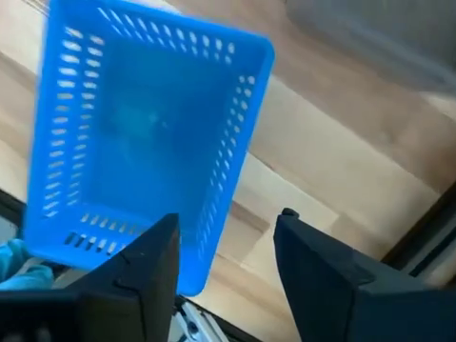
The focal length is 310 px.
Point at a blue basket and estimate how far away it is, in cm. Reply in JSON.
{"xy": [154, 74], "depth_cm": 21.3}
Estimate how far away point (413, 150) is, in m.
0.227
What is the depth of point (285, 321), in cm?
27.5
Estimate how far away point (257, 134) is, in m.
0.226
